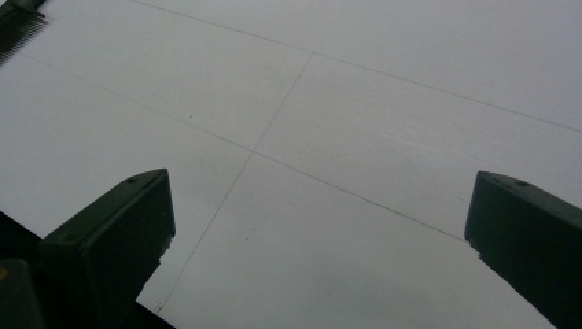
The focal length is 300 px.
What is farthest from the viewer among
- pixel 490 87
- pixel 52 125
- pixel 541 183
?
pixel 52 125

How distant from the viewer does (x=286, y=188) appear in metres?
0.183

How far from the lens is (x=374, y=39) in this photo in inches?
8.81

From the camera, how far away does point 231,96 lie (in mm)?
216

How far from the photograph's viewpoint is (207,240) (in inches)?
6.87

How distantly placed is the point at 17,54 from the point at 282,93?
24.5cm

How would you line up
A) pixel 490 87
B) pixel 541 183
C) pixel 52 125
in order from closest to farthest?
pixel 541 183 → pixel 490 87 → pixel 52 125

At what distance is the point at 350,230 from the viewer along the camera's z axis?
0.553ft

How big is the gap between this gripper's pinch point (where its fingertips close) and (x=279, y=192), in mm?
72

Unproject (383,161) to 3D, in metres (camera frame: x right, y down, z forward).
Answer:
(0.058, -0.003, 0.183)

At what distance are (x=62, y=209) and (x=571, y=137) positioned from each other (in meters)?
0.323

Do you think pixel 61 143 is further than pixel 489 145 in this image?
Yes

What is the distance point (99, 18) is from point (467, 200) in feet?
1.088

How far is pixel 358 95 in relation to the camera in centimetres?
20.5

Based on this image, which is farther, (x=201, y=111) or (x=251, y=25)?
(x=251, y=25)

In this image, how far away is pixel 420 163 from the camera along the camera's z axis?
0.592 feet

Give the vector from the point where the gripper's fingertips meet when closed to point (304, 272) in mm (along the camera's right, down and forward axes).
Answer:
(-1, 50, 50)

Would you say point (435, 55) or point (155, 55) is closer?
point (435, 55)

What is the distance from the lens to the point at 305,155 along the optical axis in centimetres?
19.0

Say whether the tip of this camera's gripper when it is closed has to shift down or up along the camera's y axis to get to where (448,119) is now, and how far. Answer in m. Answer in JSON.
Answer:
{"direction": "up", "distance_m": 0.037}

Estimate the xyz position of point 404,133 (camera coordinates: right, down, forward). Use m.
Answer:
(0.073, -0.020, 0.190)

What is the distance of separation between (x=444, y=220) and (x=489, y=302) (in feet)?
0.145

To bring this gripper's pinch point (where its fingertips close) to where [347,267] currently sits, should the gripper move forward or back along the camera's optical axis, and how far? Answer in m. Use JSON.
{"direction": "forward", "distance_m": 0.048}

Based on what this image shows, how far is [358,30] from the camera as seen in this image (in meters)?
0.228

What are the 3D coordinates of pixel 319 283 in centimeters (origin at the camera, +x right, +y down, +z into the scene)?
(1.6, 6.3, 15.9)

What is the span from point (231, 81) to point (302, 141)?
75 mm

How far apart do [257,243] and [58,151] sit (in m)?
0.164
